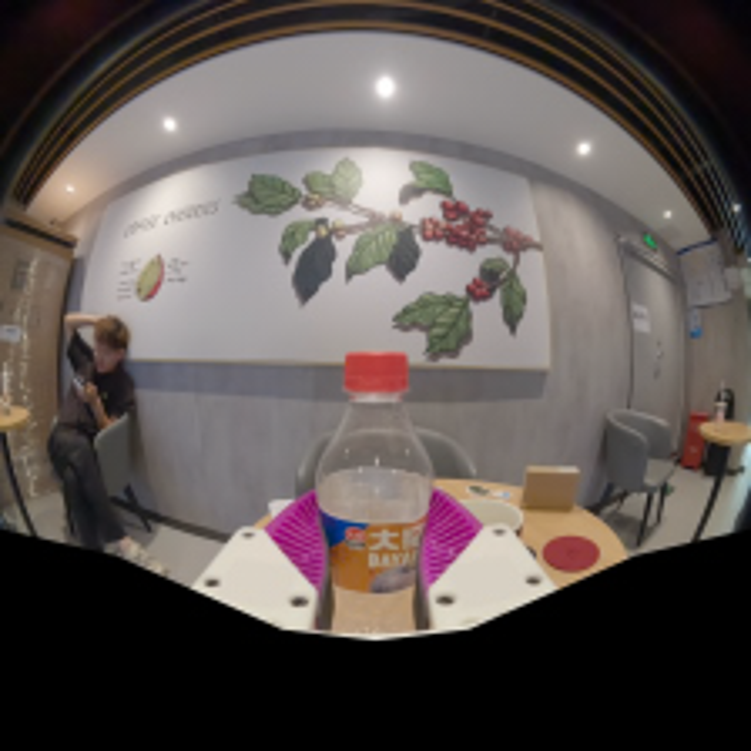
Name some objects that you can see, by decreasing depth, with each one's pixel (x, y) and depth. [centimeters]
coffee plant wall picture: [310, 246]; 126.9 cm
grey chair: [447, 457]; 106.0 cm
brown cardboard box: [548, 487]; 42.5 cm
small round wooden table: [538, 524]; 37.8 cm
white bowl: [484, 511]; 27.6 cm
red round coaster: [574, 554]; 26.4 cm

